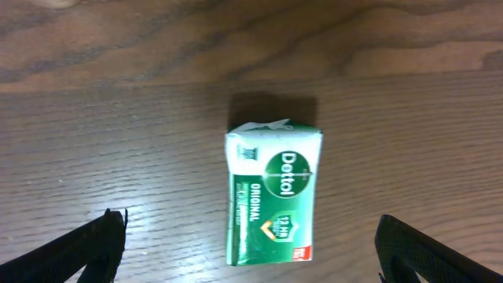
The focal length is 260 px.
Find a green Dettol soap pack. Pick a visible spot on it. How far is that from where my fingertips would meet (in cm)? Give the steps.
Where the fingertips would meet: at (248, 234), depth ≈ 9.5 cm
Green Dettol soap pack: at (273, 149), depth ≈ 14.3 cm
Forward = object depth - fingertip depth = 14.3 - 9.5 = 4.8 cm
Right of the fingertips ≈ 1.4 cm
Down from the fingertips ≈ -3.0 cm
Distance = sqrt(forward^2 + right^2 + down^2) = sqrt(4.8^2 + 1.4^2 + (-3.0)^2) = 5.8 cm
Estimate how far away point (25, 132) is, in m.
0.152
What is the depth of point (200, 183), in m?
0.172
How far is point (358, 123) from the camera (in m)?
0.176
